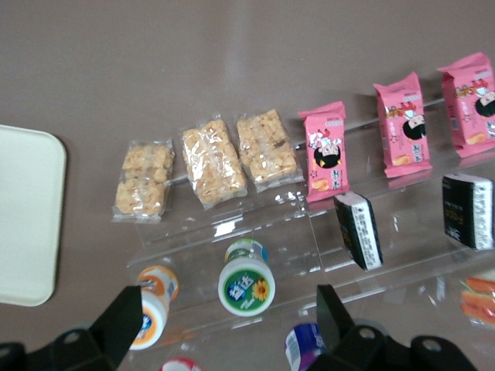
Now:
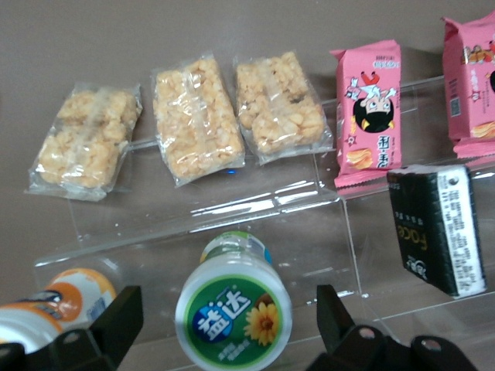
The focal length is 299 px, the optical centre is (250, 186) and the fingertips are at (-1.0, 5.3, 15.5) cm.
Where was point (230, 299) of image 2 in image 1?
[243, 280]
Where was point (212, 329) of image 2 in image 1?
[236, 295]
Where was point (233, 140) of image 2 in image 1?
[238, 178]
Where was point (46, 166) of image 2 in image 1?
[121, 203]
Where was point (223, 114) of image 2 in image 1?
[230, 161]
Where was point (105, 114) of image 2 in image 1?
[153, 165]
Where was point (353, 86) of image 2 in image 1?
[313, 139]
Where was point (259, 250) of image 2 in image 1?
[259, 251]
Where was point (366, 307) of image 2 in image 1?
[327, 278]
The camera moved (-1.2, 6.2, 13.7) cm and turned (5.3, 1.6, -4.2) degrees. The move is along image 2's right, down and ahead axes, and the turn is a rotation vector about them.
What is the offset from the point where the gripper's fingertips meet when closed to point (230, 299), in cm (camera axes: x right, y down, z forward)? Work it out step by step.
In image 1: (243, 280)
Lens distortion: small
With the camera's turn undone = (243, 280) rotated by (-5.3, -1.6, 4.2) degrees = (226, 310)
Disparity in y = 310 - 299 = 11 px
Pixels from centre = 310 - 186 = 124 px
Depth = (focal length * move down - pixels from centre * move ahead) / disparity = (299 * 6.2 - 124 * 13.7) / 11 = (1853.8 - 1698.8) / 11 = 155 / 11 = 14.1 cm
Right of the camera = (x - centre x) * depth / focal length = (230 - 250) * 14.1 / 299 = -0.9 cm
Down from the camera = (y - centre y) * depth / focal length = (299 - 186) * 14.1 / 299 = 5.3 cm
Offset = (right, down, depth) - fingertips = (-0.9, 5.3, 14.1) - (-1.0, 5.3, 15.5) = (0.1, 0.0, -1.4) cm
Would the fingertips close on that exact spot? yes
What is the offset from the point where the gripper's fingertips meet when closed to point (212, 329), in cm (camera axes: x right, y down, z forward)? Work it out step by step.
In image 1: (236, 295)
Lens distortion: small
With the camera's turn undone = (236, 295) rotated by (-5.3, -1.6, 4.2) degrees = (218, 326)
Disparity in x = 218 - 212 = 6 px, too small to triangulate
Depth ~ 13.7 cm
Right of the camera = (x - centre x) * depth / focal length = (212 - 250) * 13.7 / 299 = -1.7 cm
Down from the camera = (y - centre y) * depth / focal length = (329 - 186) * 13.7 / 299 = 6.6 cm
Offset = (right, down, depth) - fingertips = (-1.7, 6.6, 13.7) - (-1.0, 5.3, 15.5) = (-0.7, 1.3, -1.8) cm
Would the fingertips close on that exact spot? maybe
